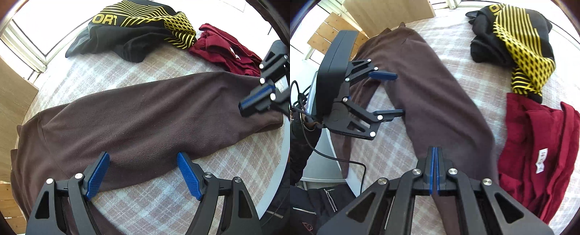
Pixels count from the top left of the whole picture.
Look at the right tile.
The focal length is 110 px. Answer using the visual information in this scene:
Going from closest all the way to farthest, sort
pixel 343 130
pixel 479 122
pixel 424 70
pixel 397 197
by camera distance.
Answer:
pixel 397 197
pixel 343 130
pixel 479 122
pixel 424 70

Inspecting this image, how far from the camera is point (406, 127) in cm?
15.2

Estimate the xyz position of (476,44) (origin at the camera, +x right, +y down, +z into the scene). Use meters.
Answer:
(0.057, -0.106, 0.122)

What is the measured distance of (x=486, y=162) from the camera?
101 millimetres

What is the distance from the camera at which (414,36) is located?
19.7 cm

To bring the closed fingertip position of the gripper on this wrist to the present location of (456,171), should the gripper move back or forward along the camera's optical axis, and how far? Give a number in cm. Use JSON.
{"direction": "back", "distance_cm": 6.2}

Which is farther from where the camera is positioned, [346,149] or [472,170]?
[346,149]

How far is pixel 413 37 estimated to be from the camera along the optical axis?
19.8cm

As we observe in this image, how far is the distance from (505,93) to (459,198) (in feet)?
0.435

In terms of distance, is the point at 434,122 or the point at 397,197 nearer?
the point at 397,197

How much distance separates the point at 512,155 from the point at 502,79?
101 mm

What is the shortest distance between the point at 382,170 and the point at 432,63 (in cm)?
19.9

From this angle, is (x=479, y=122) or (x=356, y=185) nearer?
(x=479, y=122)

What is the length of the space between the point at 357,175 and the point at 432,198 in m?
0.187

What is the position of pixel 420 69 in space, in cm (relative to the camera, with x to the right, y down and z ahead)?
(-2.4, -8.1, 16.4)

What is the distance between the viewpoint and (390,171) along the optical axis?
0.510 ft

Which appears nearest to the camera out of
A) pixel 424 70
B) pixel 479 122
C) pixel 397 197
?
pixel 397 197

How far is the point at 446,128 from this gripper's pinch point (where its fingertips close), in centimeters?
2.8

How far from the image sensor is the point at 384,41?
9.23 inches

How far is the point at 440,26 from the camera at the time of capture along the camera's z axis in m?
0.203

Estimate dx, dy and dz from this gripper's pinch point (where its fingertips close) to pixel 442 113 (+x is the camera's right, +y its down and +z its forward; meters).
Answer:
(0.007, -0.043, 0.006)

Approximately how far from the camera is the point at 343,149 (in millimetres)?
196

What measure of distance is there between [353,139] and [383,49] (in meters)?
0.242

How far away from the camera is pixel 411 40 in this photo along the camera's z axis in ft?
0.634

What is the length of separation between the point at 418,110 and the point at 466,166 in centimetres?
9.3

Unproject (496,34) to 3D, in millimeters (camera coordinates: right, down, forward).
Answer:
(79, -111, 95)

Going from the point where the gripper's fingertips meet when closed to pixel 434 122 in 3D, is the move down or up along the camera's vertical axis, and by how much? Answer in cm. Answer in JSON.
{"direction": "up", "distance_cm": 3.4}
